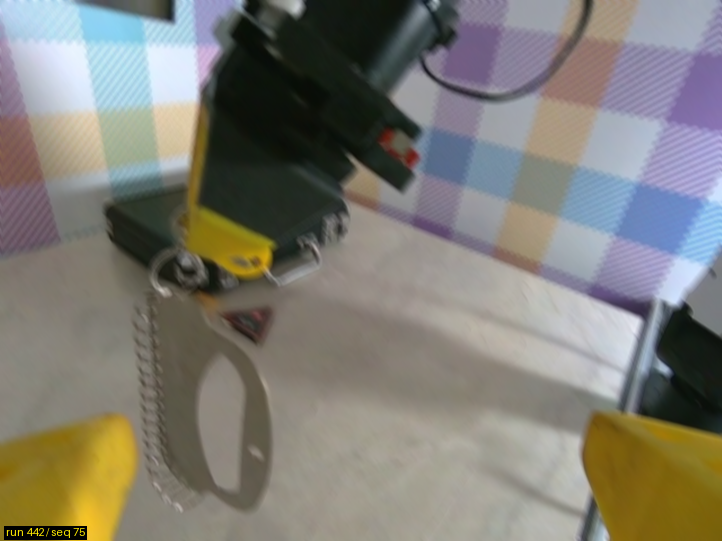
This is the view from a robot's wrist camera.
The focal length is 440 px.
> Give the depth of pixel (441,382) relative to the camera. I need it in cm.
47.1 cm
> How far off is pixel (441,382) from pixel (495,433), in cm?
7.6 cm
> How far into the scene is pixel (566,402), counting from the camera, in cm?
46.6 cm
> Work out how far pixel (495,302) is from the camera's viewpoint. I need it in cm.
62.2 cm
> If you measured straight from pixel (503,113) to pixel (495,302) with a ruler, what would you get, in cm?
33.2 cm
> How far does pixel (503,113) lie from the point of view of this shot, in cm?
73.5 cm
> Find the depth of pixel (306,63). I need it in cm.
12.5 cm
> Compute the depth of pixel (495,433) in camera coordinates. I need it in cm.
41.9 cm
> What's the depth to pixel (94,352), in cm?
44.7 cm
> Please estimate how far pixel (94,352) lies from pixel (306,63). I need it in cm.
43.2 cm
